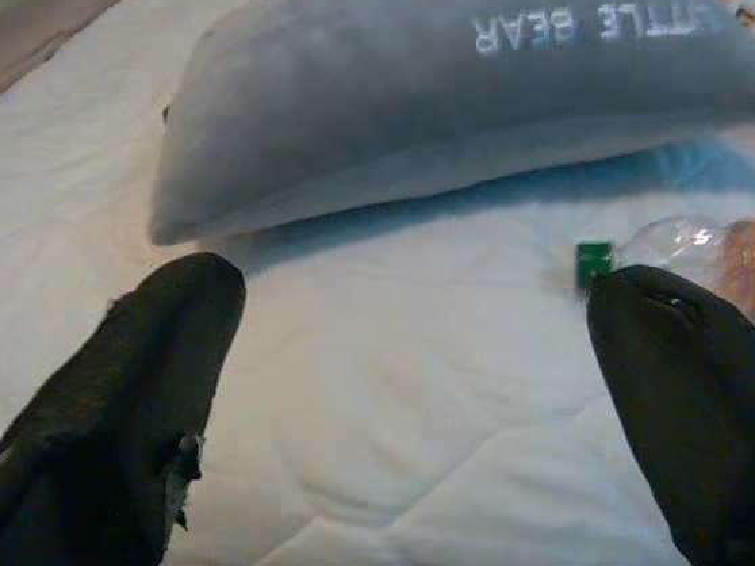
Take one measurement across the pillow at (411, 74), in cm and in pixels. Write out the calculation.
Physical span ≈ 36.5 cm
Endpoints: (166, 126), (726, 8)
Apparent span = √((726 − 166)² + (126 − 8)²) = 572 px
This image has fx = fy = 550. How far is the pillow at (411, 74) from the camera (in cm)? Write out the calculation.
Distance from the camera = focal length × physical span ÷ apparent span = 550 × 36.5 ÷ 572 = 35.1 cm
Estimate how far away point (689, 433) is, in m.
0.071
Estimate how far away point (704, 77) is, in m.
0.333
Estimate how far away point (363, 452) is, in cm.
31.2
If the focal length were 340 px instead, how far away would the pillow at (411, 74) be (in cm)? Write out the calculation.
Distance from the camera = focal length × physical span ÷ apparent span = 340 × 36.5 ÷ 572 = 21.7 cm
